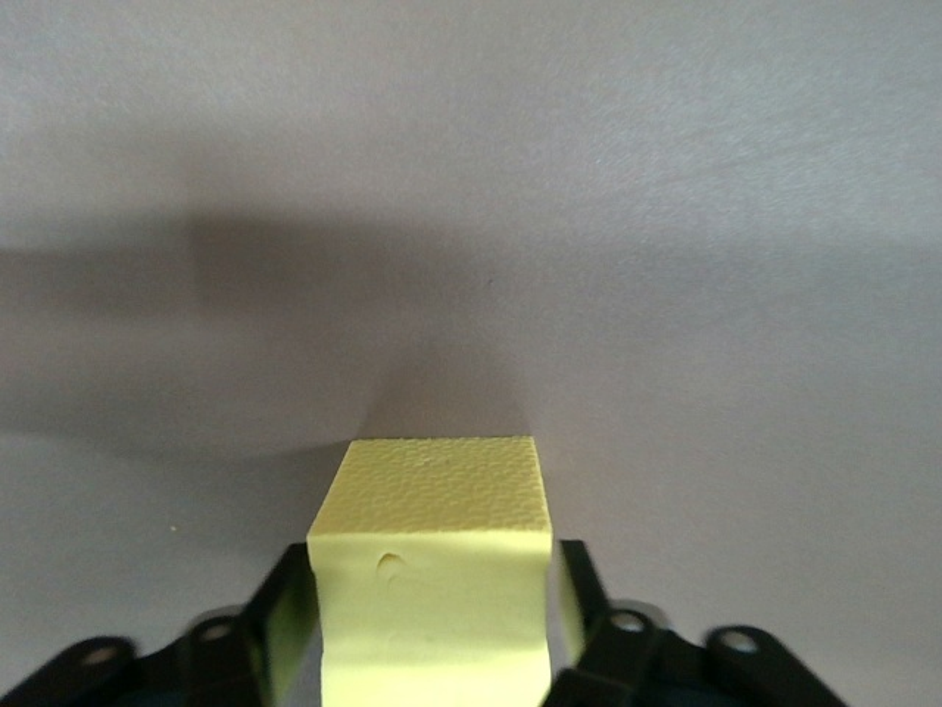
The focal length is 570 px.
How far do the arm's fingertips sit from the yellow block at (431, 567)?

3.2 centimetres.

